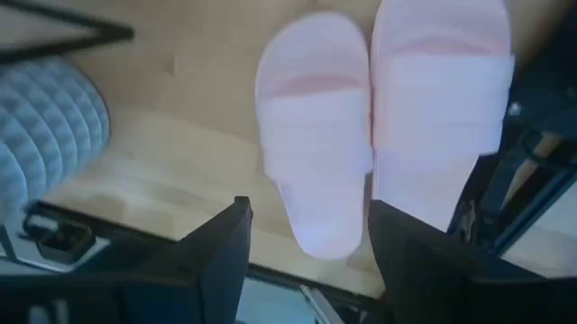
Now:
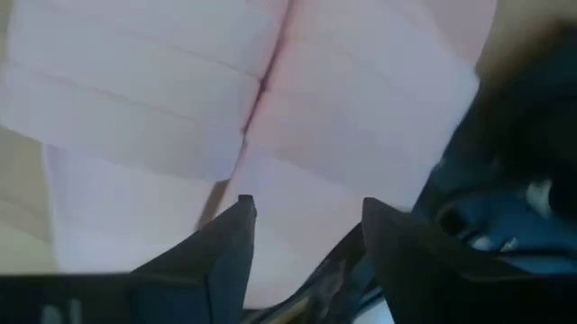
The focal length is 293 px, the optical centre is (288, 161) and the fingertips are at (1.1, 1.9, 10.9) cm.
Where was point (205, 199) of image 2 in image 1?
[363, 185]
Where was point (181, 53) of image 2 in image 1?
[329, 121]
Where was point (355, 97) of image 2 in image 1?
[425, 104]
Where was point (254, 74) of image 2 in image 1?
[365, 115]
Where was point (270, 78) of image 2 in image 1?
[374, 112]
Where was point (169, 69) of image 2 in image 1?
[325, 131]
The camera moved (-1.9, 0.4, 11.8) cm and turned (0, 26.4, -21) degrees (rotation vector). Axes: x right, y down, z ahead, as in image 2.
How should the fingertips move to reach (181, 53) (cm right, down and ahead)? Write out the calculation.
Match in image 1: (329, 121)
Lens distortion: small
With the camera's turn undone = (329, 121) rotated by (0, -26.4, 21) degrees = (206, 112)
Disparity in y = 112 - 53 = 59 px
Pixels from centre = 112 - 161 = -49 px
Depth = (focal length * move down - pixels from centre * move ahead) / disparity = (293 * 0.4 - (-49) * 11.8) / 59 = (117.2 - (-578.2)) / 59 = 695.4 / 59 = 11.8 cm
Right of the camera = (x - centre x) * depth / focal length = (181 - 288) * 11.8 / 293 = -4.3 cm
Down from the camera = (y - centre y) * depth / focal length = (53 - 161) * 11.8 / 293 = -4.3 cm
From the fingertips = (right, down, depth) - fingertips = (-4.3, -4.3, 11.8) - (1.1, 1.9, 10.9) = (-5.4, -6.2, 0.9) cm
Would closing now pinch that exact spot? no
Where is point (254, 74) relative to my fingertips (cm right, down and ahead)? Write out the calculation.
Match in image 1: (365, 115)
Lens distortion: small
With the camera's turn undone = (365, 115) rotated by (0, -26.4, 21) degrees = (242, 122)
Disparity in y = 122 - 74 = 48 px
Pixels from centre = 122 - 161 = -39 px
Depth = (focal length * move down - pixels from centre * move ahead) / disparity = (293 * 0.4 - (-39) * 11.8) / 48 = (117.2 - (-460.2)) / 48 = 577.4 / 48 = 12.0 cm
Right of the camera = (x - centre x) * depth / focal length = (254 - 288) * 12.0 / 293 = -1.4 cm
Down from the camera = (y - centre y) * depth / focal length = (74 - 161) * 12.0 / 293 = -3.6 cm
From the fingertips = (right, down, depth) - fingertips = (-1.4, -3.6, 12.0) - (1.1, 1.9, 10.9) = (-2.5, -5.5, 1.1) cm
Would closing now pinch that exact spot? no
